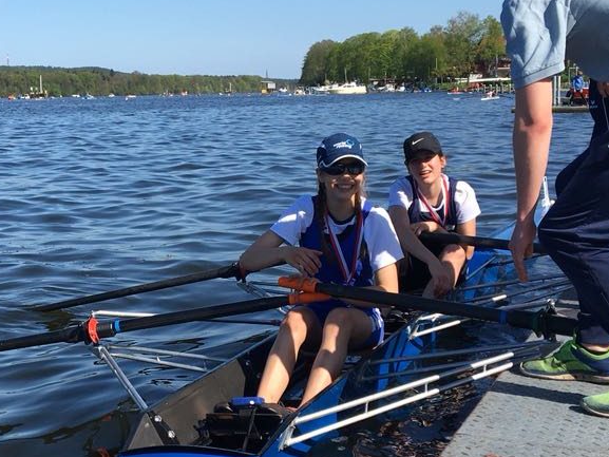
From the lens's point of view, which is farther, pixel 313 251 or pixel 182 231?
pixel 182 231

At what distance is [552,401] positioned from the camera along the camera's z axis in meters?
3.61

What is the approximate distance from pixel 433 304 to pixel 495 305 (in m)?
1.89

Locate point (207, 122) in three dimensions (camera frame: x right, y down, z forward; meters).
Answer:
(-5.19, -5.62, 47.45)

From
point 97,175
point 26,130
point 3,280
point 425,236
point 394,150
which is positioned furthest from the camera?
point 26,130

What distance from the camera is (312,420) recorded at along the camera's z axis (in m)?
3.92

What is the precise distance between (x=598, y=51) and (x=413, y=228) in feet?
9.08

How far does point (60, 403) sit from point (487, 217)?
774 cm

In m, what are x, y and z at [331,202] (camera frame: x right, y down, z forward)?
(0.14, -0.14, 4.78)

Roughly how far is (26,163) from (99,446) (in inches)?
729

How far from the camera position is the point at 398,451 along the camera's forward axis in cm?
440

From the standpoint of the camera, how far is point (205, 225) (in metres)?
11.7

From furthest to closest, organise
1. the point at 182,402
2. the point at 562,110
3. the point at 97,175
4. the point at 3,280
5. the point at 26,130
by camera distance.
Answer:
1. the point at 26,130
2. the point at 562,110
3. the point at 97,175
4. the point at 3,280
5. the point at 182,402

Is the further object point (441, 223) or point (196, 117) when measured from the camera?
point (196, 117)

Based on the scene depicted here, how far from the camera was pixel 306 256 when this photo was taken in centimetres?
466

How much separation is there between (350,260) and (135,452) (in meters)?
1.65

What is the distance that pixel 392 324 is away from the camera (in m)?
5.37

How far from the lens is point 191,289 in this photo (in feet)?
27.5

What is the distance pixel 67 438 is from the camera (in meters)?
4.93

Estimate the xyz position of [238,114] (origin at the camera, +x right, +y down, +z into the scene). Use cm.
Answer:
(-463, -786, 6171)

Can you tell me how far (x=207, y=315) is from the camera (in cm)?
431

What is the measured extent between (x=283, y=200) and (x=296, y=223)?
355 inches

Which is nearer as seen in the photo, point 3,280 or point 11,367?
point 11,367
